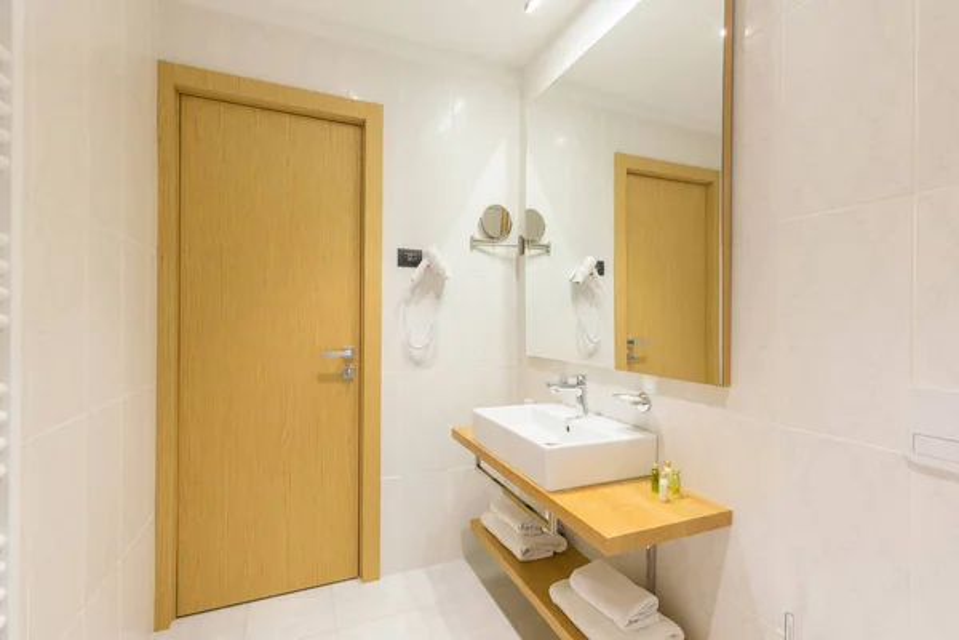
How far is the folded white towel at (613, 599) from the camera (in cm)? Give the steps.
Opposite edges: (575, 569), (648, 618)
Real span: about 26.5 cm
Span in pixels = sqrt((648 - 575)^2 + (618 - 569)^2) = 88 px
Focal length: about 440 px
Distance = focal length * real span / span in pixels = 440 * 26.5 / 88 = 132.5 cm
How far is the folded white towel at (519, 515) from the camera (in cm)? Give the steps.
Opposite edges: (494, 499), (540, 533)
Real span: about 24.1 cm
Span in pixels = sqrt((540 - 494)^2 + (533 - 499)^2) = 57 px
Distance = focal length * real span / span in pixels = 440 * 24.1 / 57 = 186.0 cm
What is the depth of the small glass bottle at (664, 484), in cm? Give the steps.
Opposite edges: (664, 470), (664, 501)
Real span: about 8.7 cm
Span in pixels = 501 - 470 = 31 px
Distance = focal length * real span / span in pixels = 440 * 8.7 / 31 = 123.5 cm
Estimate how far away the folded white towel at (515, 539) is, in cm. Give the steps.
Opposite edges: (479, 518), (564, 550)
Real span: about 35.9 cm
Span in pixels = sqrt((564 - 479)^2 + (550 - 518)^2) = 91 px
Distance = focal length * real span / span in pixels = 440 * 35.9 / 91 = 173.6 cm
